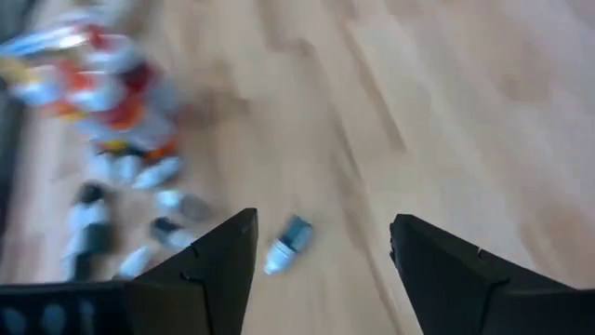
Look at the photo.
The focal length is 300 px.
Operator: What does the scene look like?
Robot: A blurry view shows a light wood-grain surface with two dark gripper fingers at the bottom edge. Several small items, some dark and some pale, are scattered at the lower left, with a small blue-grey and white one between the fingers' tips. At the upper left is a cluster of red, orange and white items.
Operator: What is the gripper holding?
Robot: Nothing, it looks empty.
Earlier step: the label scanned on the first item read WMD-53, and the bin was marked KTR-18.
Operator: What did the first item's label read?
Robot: WMD-53
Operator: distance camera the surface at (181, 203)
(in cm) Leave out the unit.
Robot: 29.3
